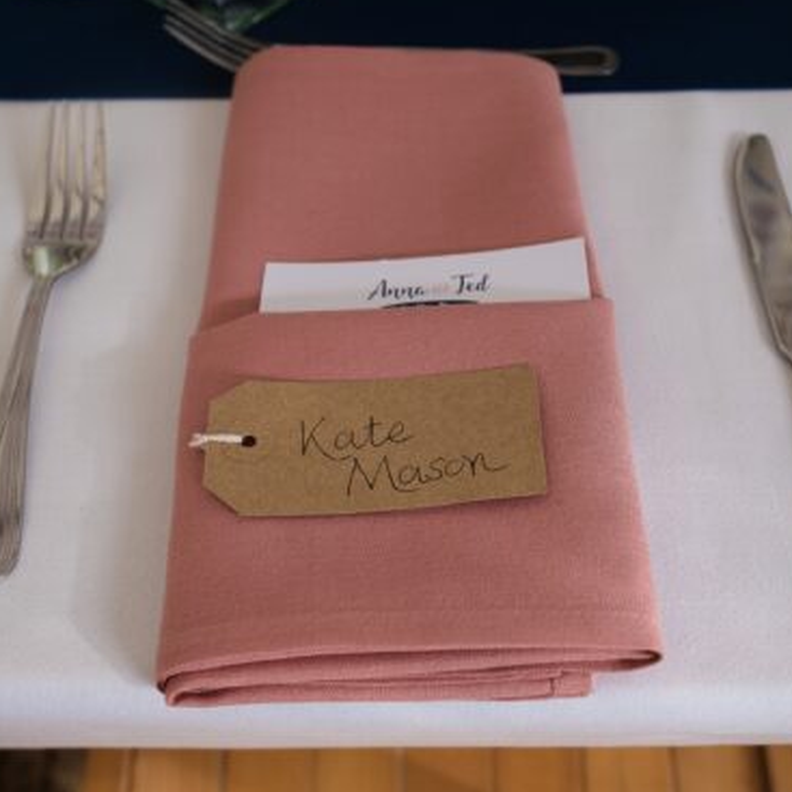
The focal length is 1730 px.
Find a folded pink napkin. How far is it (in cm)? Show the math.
Location: (443, 560)
Opposite edges: (391, 55), (417, 695)
Apparent size = √((417 - 391)² + (695 - 55)²) = 641 px
Real size ≈ 18.8 cm
Depth = focal length × real size / apparent size = 1730 × 18.8 / 641 = 50.7 cm
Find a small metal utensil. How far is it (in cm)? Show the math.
Location: (247, 46)
Opposite edges: (165, 29), (618, 63)
Apparent size = √((618 - 165)² + (63 - 29)²) = 454 px
Real size ≈ 17.2 cm
Depth = focal length × real size / apparent size = 1730 × 17.2 / 454 = 65.5 cm
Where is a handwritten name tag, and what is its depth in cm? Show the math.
Location: (376, 443)
Opposite edges: (208, 452), (540, 434)
Apparent size = √((540 - 208)² + (452 - 434)²) = 332 px
Real size ≈ 9.7 cm
Depth = focal length × real size / apparent size = 1730 × 9.7 / 332 = 50.5 cm
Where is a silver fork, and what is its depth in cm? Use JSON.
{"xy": [46, 260], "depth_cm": 58.7}
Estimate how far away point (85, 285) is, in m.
0.58
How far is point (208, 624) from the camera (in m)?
0.48
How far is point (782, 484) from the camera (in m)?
0.53
